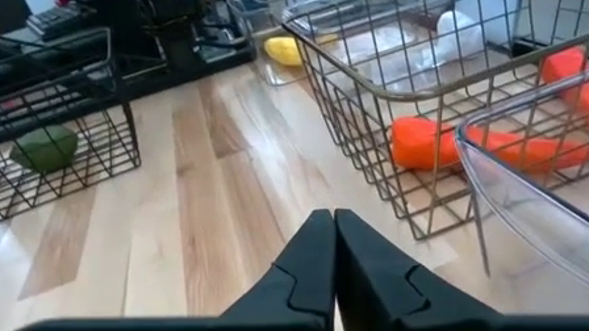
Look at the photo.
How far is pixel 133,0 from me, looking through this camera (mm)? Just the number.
930
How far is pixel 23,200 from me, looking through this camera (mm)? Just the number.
473
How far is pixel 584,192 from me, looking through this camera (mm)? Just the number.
293
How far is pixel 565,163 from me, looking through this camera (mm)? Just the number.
304
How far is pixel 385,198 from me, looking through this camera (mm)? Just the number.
333
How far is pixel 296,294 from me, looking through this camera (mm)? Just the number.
64
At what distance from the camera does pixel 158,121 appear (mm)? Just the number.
586
